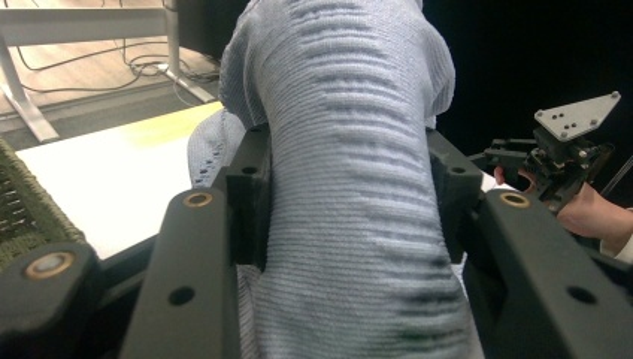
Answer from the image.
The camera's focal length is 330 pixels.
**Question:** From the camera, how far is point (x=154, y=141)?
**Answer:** Point (x=154, y=141) sits about 50.0 cm away.

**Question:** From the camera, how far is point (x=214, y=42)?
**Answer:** Point (x=214, y=42) sits about 198.1 cm away.

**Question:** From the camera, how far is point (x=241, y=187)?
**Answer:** Point (x=241, y=187) sits about 8.2 cm away.

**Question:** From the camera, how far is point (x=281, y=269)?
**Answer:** Point (x=281, y=269) sits about 8.3 cm away.

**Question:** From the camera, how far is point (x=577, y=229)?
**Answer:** Point (x=577, y=229) sits about 40.2 cm away.

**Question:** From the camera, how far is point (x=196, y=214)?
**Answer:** Point (x=196, y=214) sits about 7.3 cm away.

